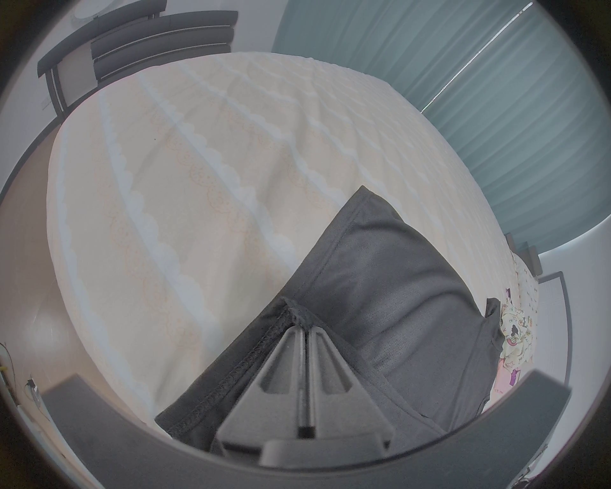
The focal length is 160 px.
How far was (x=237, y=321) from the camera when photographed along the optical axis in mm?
97

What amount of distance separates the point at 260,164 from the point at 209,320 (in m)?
0.134

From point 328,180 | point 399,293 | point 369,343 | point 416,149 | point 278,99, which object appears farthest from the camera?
point 416,149

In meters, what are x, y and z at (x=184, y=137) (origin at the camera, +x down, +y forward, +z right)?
(-0.107, 0.123, -0.119)

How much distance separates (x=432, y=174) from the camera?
302 mm

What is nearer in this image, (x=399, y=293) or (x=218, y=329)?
(x=218, y=329)

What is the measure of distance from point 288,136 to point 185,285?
0.177 meters

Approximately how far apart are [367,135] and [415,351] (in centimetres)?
30.8

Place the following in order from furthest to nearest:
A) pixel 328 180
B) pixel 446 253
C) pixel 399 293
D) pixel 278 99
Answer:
pixel 446 253 → pixel 278 99 → pixel 328 180 → pixel 399 293

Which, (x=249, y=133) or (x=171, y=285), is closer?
(x=171, y=285)

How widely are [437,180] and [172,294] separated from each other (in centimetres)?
48.2

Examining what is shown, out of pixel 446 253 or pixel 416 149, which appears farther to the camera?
pixel 416 149

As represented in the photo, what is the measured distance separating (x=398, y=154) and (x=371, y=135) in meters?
0.064

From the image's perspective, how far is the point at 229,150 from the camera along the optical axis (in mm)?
136

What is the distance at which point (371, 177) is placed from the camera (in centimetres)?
19.6

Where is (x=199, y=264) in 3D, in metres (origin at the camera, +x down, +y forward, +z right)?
(0.013, 0.100, -0.070)

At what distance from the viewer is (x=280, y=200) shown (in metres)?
0.137

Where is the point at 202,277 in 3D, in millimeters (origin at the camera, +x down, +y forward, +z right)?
(21, 98, -67)

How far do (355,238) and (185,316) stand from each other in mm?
144

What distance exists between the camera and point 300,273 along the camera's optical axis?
0.403 feet

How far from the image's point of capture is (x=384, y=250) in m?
0.148

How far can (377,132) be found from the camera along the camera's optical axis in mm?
260

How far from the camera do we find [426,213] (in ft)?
0.738
